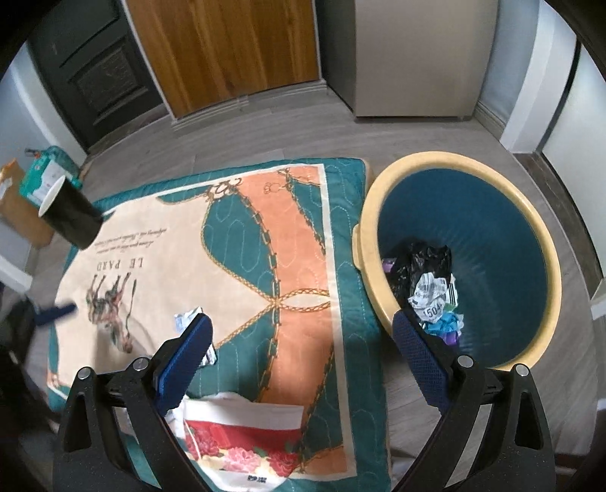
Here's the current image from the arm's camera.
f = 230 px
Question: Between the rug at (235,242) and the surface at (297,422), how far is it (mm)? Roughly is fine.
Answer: 181 millimetres

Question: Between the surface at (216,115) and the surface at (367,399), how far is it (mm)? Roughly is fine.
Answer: 980 millimetres

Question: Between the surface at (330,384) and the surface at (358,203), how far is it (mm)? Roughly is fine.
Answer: 180 millimetres

